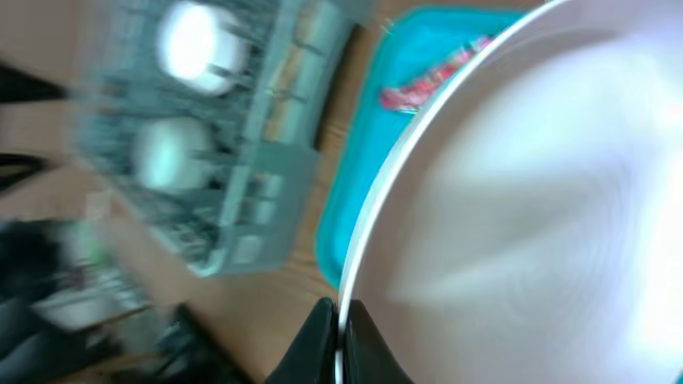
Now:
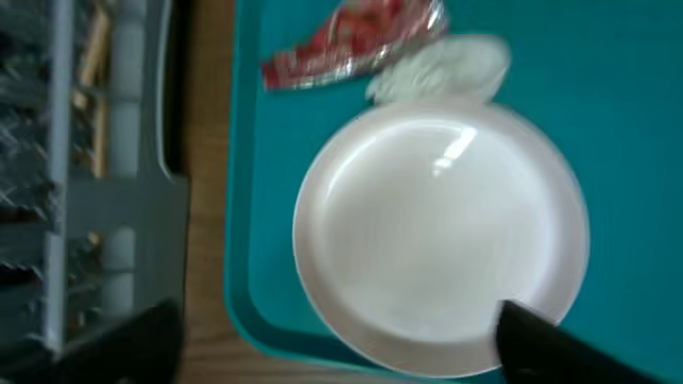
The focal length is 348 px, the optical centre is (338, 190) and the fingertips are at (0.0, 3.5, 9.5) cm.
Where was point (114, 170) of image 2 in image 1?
[280, 139]
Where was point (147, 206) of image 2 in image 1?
[292, 165]
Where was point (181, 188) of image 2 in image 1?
[314, 158]
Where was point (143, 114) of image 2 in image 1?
[304, 109]
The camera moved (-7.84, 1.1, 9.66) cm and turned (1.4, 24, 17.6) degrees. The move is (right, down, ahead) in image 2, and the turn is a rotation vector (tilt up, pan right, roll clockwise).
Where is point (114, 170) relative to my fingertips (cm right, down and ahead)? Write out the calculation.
Same point in image 1: (280, 139)
Lens distortion: small, but the shift is too small to rely on once the turn is undone
Estimated depth ≈ 22.2 cm
Right of the camera ≈ -14.5 cm
Down from the camera ≈ -1.3 cm
From the fingertips = (right, down, depth) − fingertips = (-14.5, -1.3, 22.2) − (0.0, 3.5, 9.5) = (-14.5, -4.8, 12.7) cm
Is that point where the fingertips would close? no
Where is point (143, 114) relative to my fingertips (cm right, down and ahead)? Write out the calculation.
Same point in image 1: (304, 109)
Lens distortion: small
Without the rotation = (304, 109) rotated by (-1.4, -24, -17.6) degrees = (116, 147)
Parallax in y = 147 − 114 = 33 px
Pixels from centre = 147 − 190 = -43 px
Depth = (focal length × move down − pixels from centre × move ahead) ÷ parallax = (348 × 1.1 − (-43) × 9.66) ÷ 33 = (382.8 − (-415.38)) ÷ 33 = 798.18 ÷ 33 = 24.2 cm
Right of the camera = (x − centre x) × depth ÷ focal length = (143 − 338) × 24.2 ÷ 348 = -13.6 cm
Down from the camera = (y − centre y) × depth ÷ focal length = (114 − 190) × 24.2 ÷ 348 = -5.3 cm
From the fingertips = (right, down, depth) − fingertips = (-13.6, -5.3, 24.2) − (0.0, 3.5, 9.5) = (-13.6, -8.8, 14.7) cm
Is that point where the fingertips would close? no
